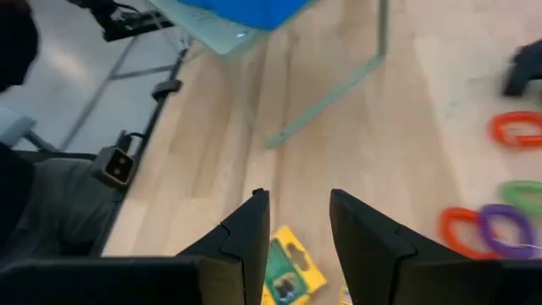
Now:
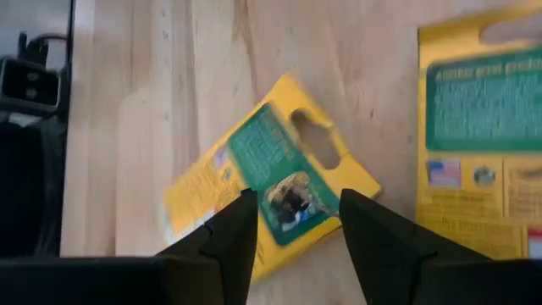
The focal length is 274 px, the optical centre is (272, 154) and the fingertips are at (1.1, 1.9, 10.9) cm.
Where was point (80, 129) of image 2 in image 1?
[137, 204]
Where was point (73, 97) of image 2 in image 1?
[136, 180]
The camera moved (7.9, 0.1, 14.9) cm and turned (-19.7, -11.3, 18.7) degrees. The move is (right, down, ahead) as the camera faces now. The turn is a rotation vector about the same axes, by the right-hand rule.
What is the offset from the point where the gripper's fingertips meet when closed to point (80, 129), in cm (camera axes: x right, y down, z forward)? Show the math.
In image 1: (137, 204)
Lens distortion: small
Corrected for the turn = (137, 204) rotated by (19.7, 11.3, -18.7) degrees = (207, 139)
Parallax in x = 207 − 80 = 127 px
Pixels from centre = 207 − 272 = -65 px
Depth = (focal length × move right − pixels from centre × move ahead) / parallax = (274 × 7.9 − (-65) × 14.9) / 127 = (2164.6 − (-968.5)) / 127 = 3133.1 / 127 = 24.7 cm
Right of the camera ≈ -17.6 cm
Down from the camera ≈ -2.3 cm
Offset = (right, down, depth) − fingertips = (-17.6, -2.3, 24.7) − (1.1, 1.9, 10.9) = (-18.7, -4.2, 13.8) cm
Is that point where the fingertips would close? no
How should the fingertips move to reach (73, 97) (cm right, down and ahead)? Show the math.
In image 1: (136, 180)
Lens distortion: small
Corrected for the turn = (136, 180) rotated by (19.7, 11.3, -18.7) degrees = (197, 119)
Parallax in x = 197 − 73 = 124 px
Pixels from centre = 197 − 272 = -75 px
Depth = (focal length × move right − pixels from centre × move ahead) / parallax = (274 × 7.9 − (-75) × 14.9) / 124 = (2164.6 − (-1117.5)) / 124 = 3282.1 / 124 = 26.5 cm
Right of the camera ≈ -19.5 cm
Down from the camera ≈ -5.5 cm
Offset = (right, down, depth) − fingertips = (-19.5, -5.5, 26.5) − (1.1, 1.9, 10.9) = (-20.6, -7.4, 15.6) cm
Is that point where the fingertips would close? no
